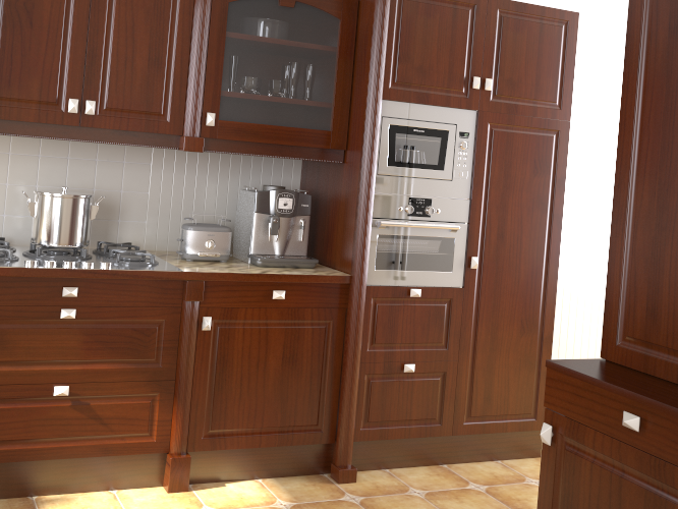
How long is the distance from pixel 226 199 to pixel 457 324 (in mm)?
1146

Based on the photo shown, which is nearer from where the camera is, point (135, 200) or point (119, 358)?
point (119, 358)

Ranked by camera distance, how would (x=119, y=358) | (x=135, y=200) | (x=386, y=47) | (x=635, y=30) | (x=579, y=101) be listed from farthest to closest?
1. (x=579, y=101)
2. (x=135, y=200)
3. (x=386, y=47)
4. (x=119, y=358)
5. (x=635, y=30)

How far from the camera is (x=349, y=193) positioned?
369cm

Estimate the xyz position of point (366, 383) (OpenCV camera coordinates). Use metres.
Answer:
(0.11, 0.52, 3.78)

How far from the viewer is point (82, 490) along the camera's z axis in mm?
3332

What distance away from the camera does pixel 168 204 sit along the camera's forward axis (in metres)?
3.89

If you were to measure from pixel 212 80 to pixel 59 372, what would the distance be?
1.21 meters

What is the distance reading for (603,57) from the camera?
4.84 meters

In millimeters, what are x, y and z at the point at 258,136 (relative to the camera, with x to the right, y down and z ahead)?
(-321, -465, 3539)

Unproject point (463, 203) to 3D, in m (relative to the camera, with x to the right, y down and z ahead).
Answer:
(0.53, -0.22, 3.87)

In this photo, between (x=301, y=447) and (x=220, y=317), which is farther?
(x=301, y=447)

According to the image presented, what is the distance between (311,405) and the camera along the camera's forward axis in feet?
12.0

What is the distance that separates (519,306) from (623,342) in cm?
166

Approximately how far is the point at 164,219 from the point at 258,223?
1.53ft

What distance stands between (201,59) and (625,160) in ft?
5.55

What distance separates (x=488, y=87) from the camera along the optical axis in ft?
12.5

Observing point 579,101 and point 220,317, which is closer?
point 220,317

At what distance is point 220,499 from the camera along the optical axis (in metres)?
3.40

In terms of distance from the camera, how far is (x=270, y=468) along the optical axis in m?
3.65

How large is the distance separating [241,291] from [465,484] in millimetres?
1227

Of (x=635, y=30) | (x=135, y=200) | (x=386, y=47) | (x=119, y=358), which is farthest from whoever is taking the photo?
(x=135, y=200)

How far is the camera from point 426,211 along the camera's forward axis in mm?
3794
